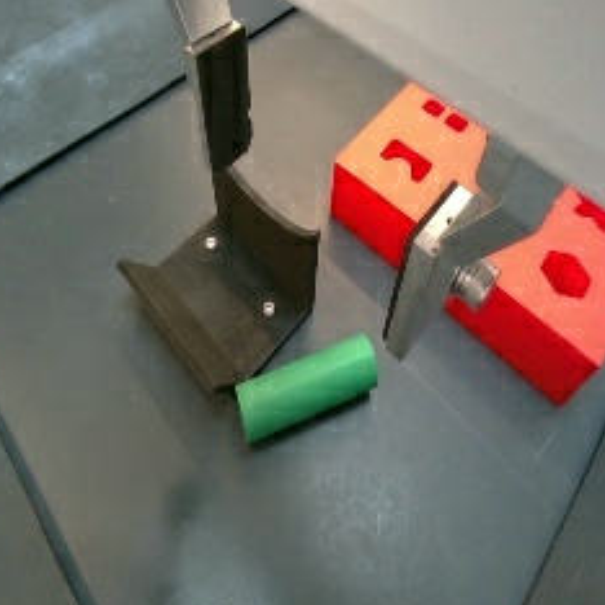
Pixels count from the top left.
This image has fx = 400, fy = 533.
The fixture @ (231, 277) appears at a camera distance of 34.8 cm.
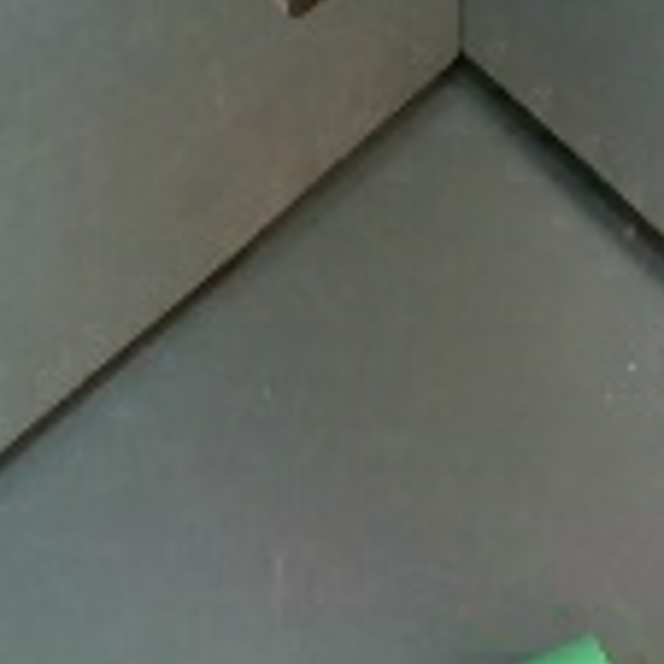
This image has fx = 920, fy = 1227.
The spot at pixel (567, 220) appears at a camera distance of 36.7 cm.
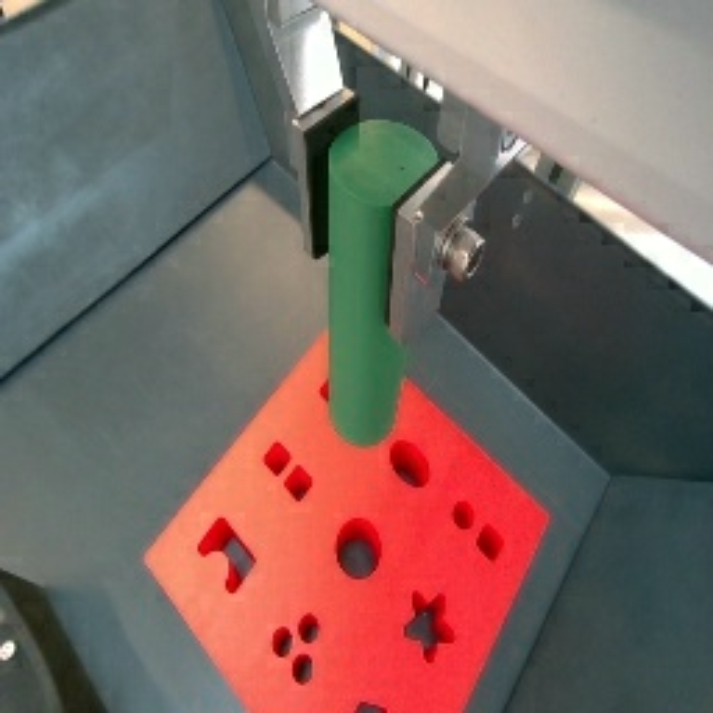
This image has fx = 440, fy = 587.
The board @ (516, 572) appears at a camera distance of 33.4 cm.
